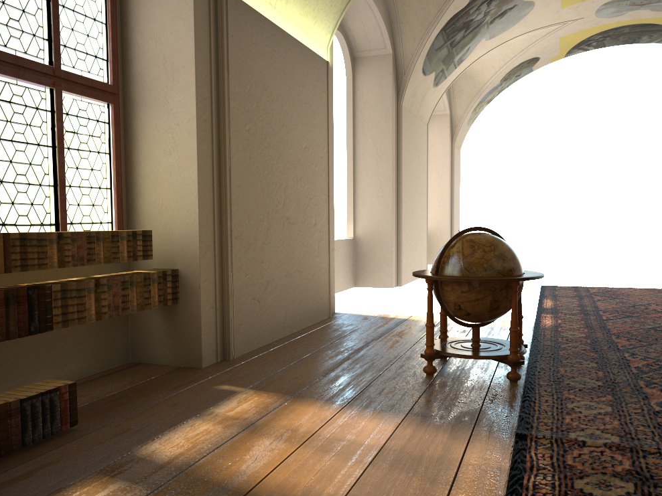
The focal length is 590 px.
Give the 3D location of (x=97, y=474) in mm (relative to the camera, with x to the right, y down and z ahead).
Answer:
(-1397, 1355, 3517)

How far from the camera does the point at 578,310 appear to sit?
9.74 m

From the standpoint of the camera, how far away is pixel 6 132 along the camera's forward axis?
195 inches

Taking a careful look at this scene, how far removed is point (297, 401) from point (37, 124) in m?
3.33

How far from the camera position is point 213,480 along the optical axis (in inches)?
135

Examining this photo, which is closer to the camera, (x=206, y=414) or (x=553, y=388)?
(x=206, y=414)

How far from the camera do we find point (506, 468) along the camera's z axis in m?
3.56

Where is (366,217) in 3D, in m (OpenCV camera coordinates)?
(0.82, -0.70, 13.65)

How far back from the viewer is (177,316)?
244 inches

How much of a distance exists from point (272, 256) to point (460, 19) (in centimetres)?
886

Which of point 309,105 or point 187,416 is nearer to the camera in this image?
point 187,416

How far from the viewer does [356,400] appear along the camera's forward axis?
496 centimetres

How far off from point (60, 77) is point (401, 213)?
939 cm

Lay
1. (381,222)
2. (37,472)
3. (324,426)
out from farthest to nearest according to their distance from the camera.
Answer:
1. (381,222)
2. (324,426)
3. (37,472)

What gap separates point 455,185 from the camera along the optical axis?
70.9 feet

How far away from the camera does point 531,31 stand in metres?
17.1

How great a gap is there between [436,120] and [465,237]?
15.8 m

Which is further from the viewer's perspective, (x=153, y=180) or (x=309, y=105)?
(x=309, y=105)

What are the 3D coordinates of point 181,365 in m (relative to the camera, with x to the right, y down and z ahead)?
(-1.57, 1.24, 6.21)

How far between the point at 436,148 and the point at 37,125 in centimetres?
1699

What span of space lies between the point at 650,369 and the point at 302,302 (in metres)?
4.38

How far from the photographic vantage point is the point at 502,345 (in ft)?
19.8

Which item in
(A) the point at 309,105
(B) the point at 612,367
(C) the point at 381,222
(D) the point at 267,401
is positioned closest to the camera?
(D) the point at 267,401
